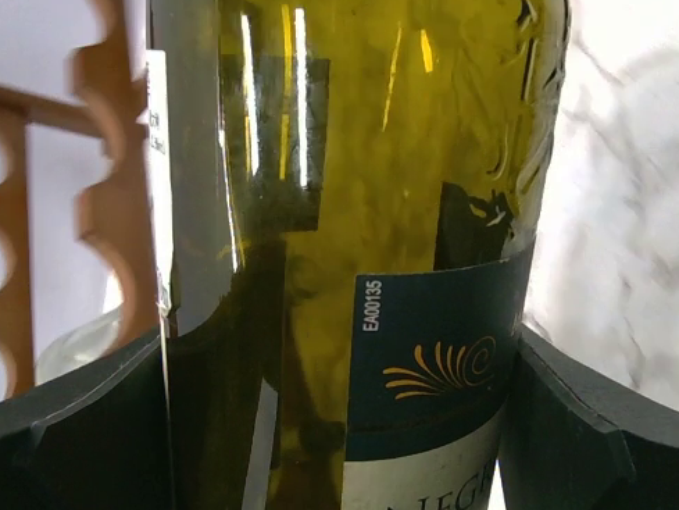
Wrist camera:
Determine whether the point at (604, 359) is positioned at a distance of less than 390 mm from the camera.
yes
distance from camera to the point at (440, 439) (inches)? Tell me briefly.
In camera coordinates, the point at (440, 439) has a depth of 3.5 in.
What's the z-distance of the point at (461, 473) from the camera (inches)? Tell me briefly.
Measured from the camera, the point at (461, 473) is 3.7 in away.
